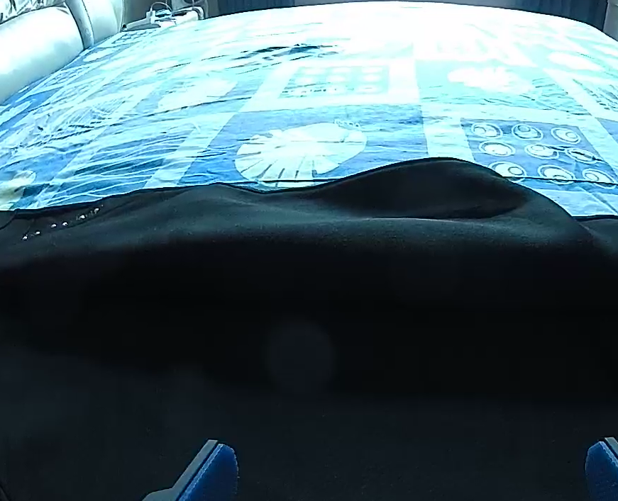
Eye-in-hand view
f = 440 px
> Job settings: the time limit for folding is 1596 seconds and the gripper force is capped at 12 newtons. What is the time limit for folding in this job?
The time limit for folding is 1596 seconds.
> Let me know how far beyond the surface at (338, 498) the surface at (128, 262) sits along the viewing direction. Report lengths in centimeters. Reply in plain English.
The surface at (128, 262) is 9.3 centimeters farther back.
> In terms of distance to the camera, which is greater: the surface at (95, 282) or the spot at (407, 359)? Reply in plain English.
Looks like the surface at (95, 282).
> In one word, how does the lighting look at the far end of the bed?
Overexposed
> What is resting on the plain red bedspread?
The bedspread isn't plain red; it is patterned in blue and white, and a dark cloth is lying on it.
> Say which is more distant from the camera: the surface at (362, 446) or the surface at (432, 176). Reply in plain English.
That would be the surface at (432, 176).
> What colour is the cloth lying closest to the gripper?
The cloth closest to the gripper is black.
